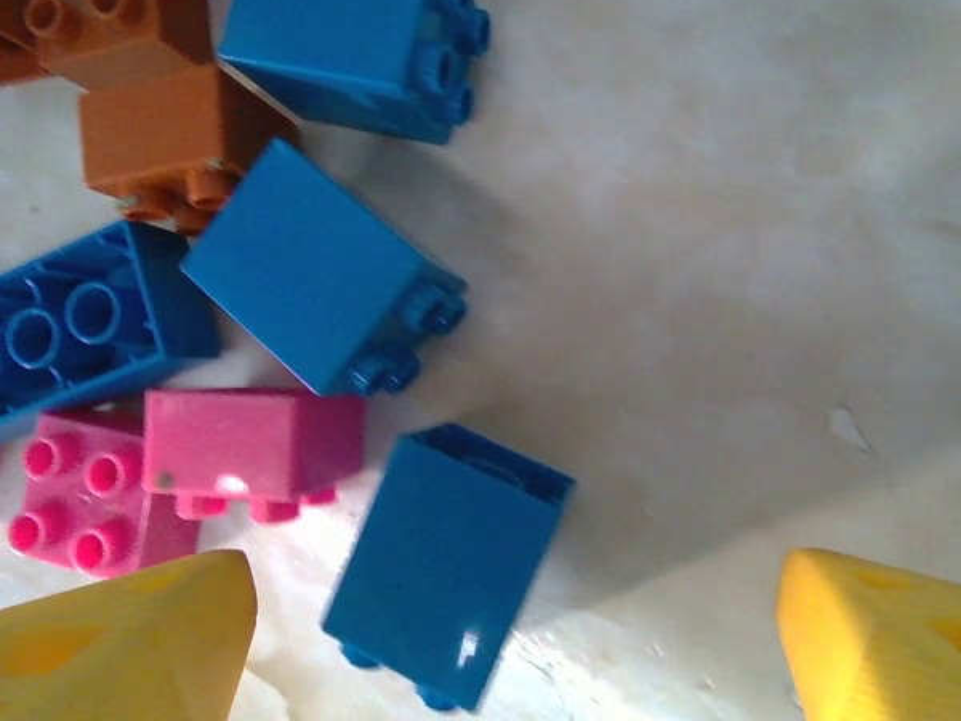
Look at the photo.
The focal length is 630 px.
[request] To slide the short blue brick located at (465, 516) toward the pink brick located at (276, 449), which way should I push it, left or right, from the camera's view?
[reply] Left
[request] Were the short blue brick located at (465, 516) and the square blue brick located at (314, 276) swapped, would the camera then see the short blue brick located at (465, 516) to the right or left of the square blue brick located at (314, 276)?
[reply] Left
